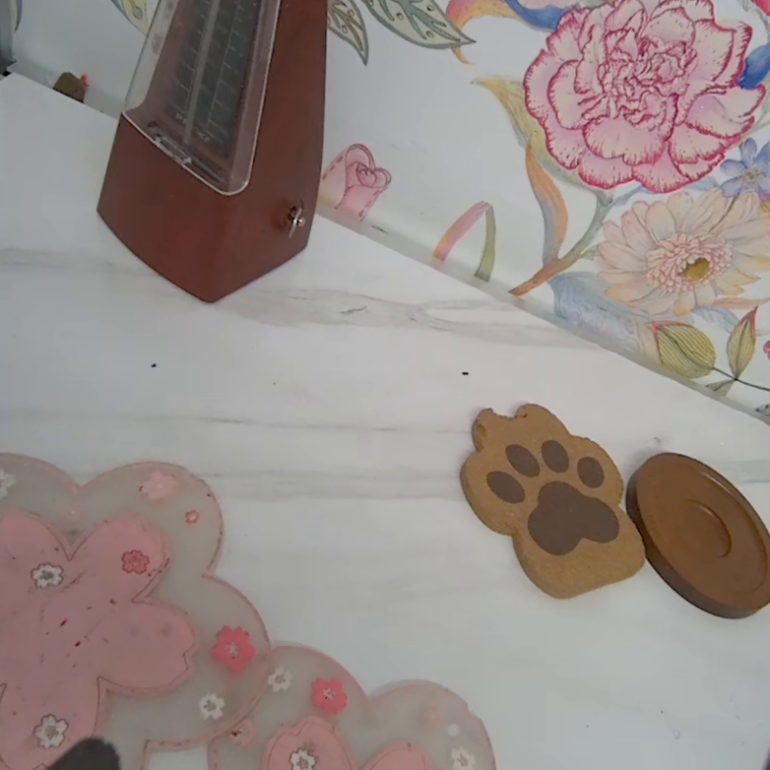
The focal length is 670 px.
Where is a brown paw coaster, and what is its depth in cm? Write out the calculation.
Location: (540, 478)
Opposite edges: (482, 413), (620, 579)
Size in pixels = sqrt((620 - 482)**2 + (579 - 413)**2) = 216 px
Physical size ~ 12.3 cm
Depth = focal length * physical size / size in pixels = 670 * 12.3 / 216 = 38.2 cm
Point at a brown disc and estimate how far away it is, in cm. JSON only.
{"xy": [703, 531], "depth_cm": 43.3}
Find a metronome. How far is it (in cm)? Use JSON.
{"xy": [211, 178], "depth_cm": 35.6}
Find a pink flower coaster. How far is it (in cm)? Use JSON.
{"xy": [53, 625], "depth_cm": 25.4}
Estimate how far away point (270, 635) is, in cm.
28.4
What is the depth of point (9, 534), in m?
0.268
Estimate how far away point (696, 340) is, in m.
0.578
